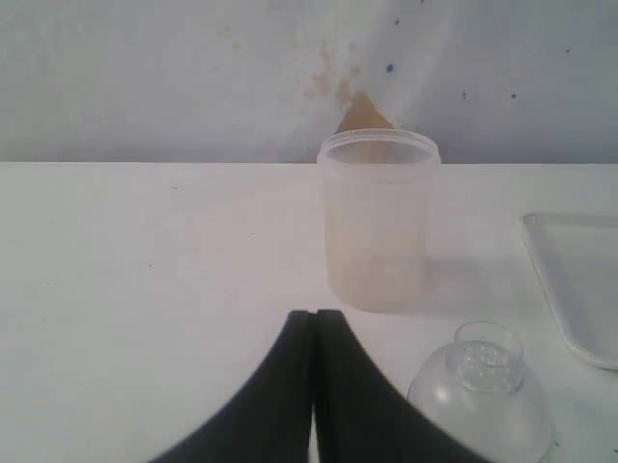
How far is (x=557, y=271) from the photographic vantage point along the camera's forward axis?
1.477 ft

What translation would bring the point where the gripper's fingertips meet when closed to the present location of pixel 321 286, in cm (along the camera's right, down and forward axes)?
(1.1, 4.1, 32.9)

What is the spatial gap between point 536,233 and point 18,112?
78.0 cm

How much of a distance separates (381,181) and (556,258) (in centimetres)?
23.6

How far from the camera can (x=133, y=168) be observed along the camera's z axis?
733mm

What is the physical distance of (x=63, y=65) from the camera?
732 mm

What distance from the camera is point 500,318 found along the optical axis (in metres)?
0.40

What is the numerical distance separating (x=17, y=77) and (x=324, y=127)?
48.4cm

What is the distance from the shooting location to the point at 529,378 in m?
0.33

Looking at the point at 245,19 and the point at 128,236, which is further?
the point at 245,19

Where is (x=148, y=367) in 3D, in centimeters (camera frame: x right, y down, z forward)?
(-12.2, 12.1, 36.8)

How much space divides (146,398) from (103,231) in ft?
0.90

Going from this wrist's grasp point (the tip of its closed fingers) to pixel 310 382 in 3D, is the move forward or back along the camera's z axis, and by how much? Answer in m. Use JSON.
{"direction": "back", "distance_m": 0.032}

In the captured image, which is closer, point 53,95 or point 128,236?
point 128,236

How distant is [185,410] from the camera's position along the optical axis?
33.1cm

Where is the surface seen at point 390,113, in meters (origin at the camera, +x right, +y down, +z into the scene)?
(0.129, -0.150, 0.736)

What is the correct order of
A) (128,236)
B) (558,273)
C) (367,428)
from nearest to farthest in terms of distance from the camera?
(367,428) < (558,273) < (128,236)

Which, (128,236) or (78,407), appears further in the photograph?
(128,236)

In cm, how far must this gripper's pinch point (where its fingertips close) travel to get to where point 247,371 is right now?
26.0

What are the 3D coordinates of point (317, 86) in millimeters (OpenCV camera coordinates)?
(15, -189, 725)

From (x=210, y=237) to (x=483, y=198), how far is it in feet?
1.11

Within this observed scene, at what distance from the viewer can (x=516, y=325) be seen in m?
0.39

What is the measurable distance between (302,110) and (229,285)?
37.4cm

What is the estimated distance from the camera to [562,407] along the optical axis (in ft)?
1.04

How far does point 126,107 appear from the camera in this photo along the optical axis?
76.0 cm

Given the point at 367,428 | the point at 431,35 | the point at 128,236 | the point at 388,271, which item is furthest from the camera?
the point at 431,35

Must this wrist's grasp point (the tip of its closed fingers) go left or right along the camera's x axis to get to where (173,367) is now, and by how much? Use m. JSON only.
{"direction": "left", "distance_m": 0.104}
